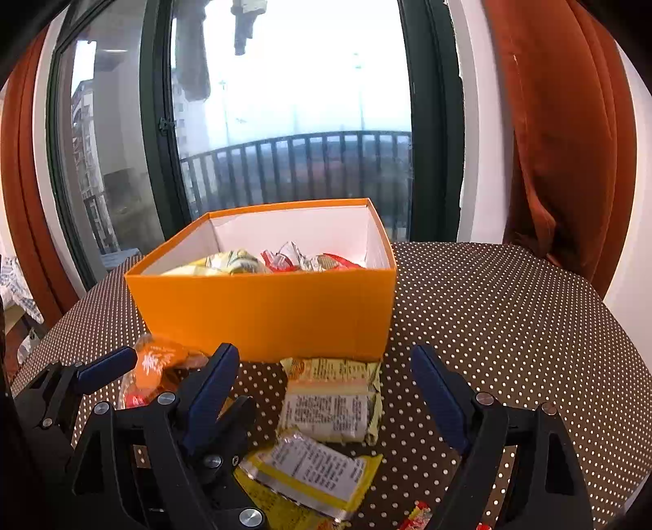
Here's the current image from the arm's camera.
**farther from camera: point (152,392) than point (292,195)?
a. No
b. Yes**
a. No

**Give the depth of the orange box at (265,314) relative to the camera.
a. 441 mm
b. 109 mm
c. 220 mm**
c. 220 mm

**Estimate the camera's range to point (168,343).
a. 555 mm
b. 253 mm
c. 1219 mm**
b. 253 mm

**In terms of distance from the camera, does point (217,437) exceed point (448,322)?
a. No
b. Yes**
a. No

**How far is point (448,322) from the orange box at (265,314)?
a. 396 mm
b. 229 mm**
b. 229 mm

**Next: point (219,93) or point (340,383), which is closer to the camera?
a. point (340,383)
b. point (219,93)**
a. point (340,383)

